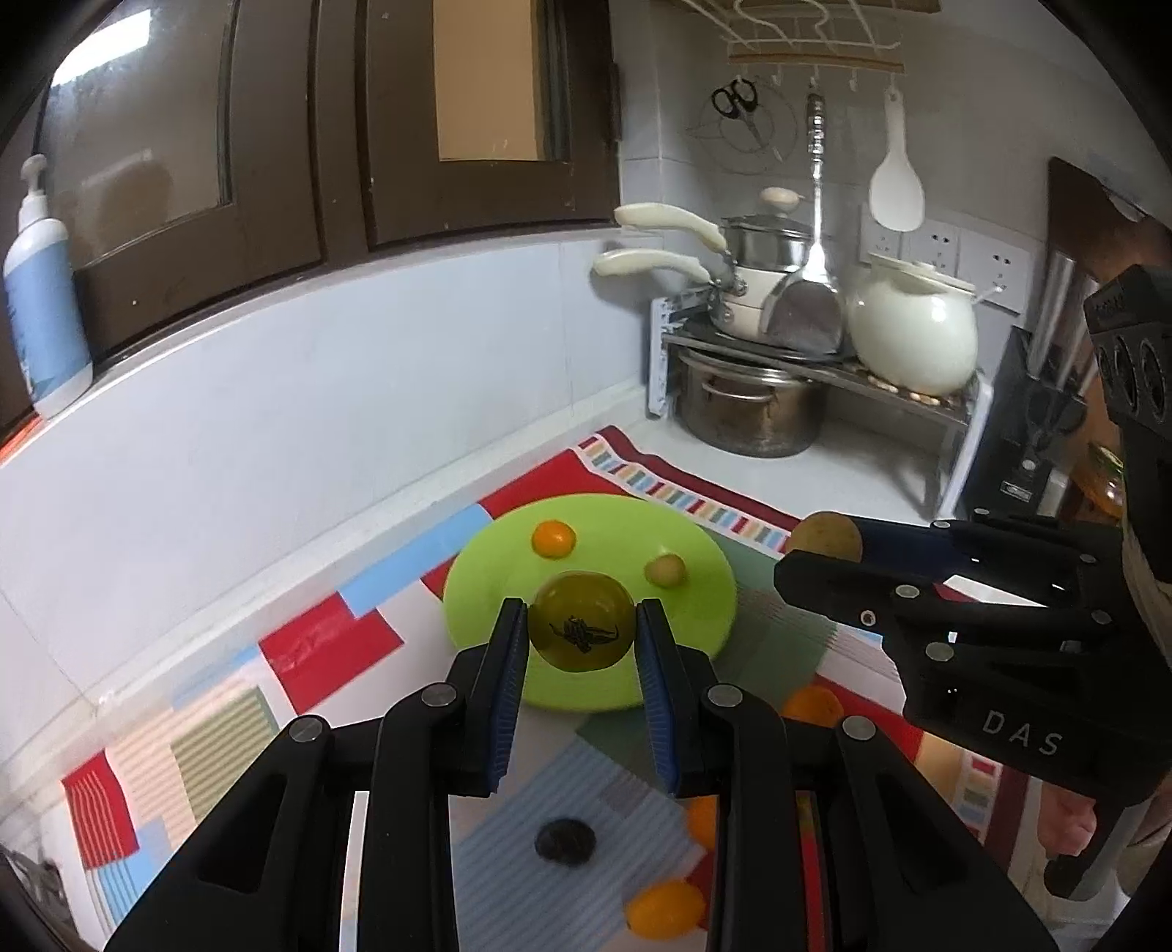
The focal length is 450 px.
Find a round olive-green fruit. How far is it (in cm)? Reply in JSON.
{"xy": [583, 621], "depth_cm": 10.9}
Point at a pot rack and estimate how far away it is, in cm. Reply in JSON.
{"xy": [806, 367], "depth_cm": 41.8}
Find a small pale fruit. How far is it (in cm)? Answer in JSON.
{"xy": [665, 570], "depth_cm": 33.5}
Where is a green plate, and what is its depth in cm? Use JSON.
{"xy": [477, 594], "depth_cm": 33.2}
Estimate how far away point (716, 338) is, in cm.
47.9
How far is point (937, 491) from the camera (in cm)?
42.4
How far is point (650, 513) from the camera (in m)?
0.40
